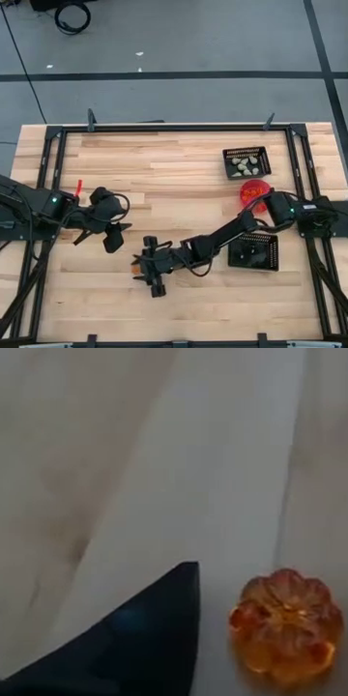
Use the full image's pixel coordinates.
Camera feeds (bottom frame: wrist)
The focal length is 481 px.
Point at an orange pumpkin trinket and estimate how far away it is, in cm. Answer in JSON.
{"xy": [285, 626], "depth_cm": 9.3}
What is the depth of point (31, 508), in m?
0.120
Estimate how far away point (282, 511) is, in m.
0.124
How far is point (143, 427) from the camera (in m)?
0.140
